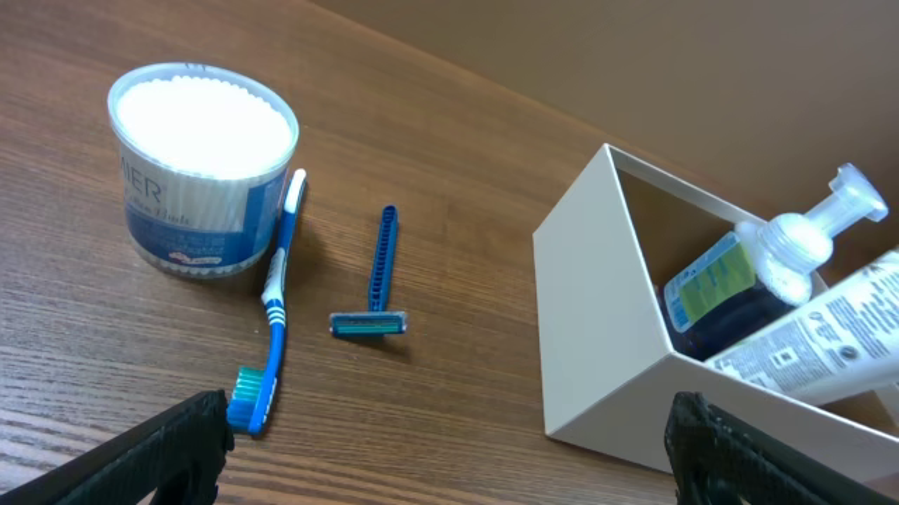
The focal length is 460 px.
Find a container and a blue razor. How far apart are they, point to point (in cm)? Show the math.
Container: pixel (201, 216), depth ≈ 21.3 cm
Blue razor: pixel (375, 323), depth ≈ 25.7 cm
Gap across the image ≈ 9.4 cm
Depth gap = 25.7 - 21.3 = 4.4 cm
Total distance = √(gap across the image² + depth gap²) = √(9.4² + 4.4²) = 10.4 cm
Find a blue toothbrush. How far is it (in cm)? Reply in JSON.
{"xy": [257, 380], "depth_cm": 21.9}
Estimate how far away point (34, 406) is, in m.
0.18
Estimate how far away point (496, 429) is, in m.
0.26
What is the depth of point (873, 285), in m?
0.24
